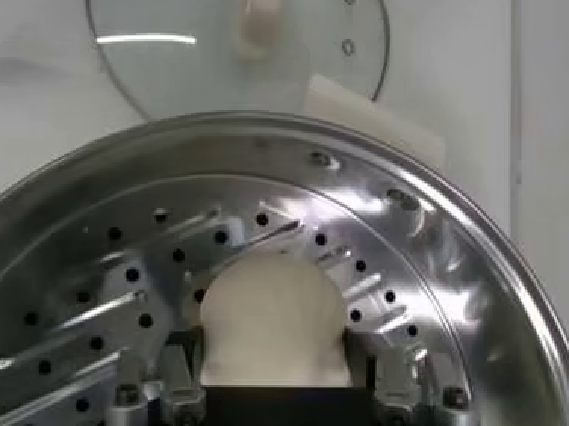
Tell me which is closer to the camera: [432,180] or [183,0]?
[432,180]

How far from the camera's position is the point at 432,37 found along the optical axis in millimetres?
533

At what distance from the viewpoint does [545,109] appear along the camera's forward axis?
0.561 metres

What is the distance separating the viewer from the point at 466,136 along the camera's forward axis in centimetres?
52.0

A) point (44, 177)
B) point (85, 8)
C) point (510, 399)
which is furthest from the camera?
point (85, 8)

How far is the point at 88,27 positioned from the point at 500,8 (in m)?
0.438

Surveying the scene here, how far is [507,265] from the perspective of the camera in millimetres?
233

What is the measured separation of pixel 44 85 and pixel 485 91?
428 millimetres

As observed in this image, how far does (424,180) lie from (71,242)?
0.164 metres

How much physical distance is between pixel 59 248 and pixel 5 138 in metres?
0.198

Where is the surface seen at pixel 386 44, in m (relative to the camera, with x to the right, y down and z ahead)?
(0.101, -0.168, 0.512)

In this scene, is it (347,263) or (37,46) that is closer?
(347,263)

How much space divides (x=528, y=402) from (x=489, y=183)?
31.3 centimetres

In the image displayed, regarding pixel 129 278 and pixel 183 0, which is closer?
pixel 129 278

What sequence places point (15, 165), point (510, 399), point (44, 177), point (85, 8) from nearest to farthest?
point (44, 177), point (510, 399), point (15, 165), point (85, 8)

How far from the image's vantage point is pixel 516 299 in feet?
0.770

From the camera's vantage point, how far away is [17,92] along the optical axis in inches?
15.07

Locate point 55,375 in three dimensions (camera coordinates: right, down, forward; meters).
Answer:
(-0.105, 0.074, 0.220)

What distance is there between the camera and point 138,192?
0.245m

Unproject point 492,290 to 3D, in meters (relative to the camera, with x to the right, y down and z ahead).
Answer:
(0.098, 0.037, 0.242)

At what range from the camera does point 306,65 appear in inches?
18.73

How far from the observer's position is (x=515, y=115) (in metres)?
0.544

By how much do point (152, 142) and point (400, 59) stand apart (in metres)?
0.383
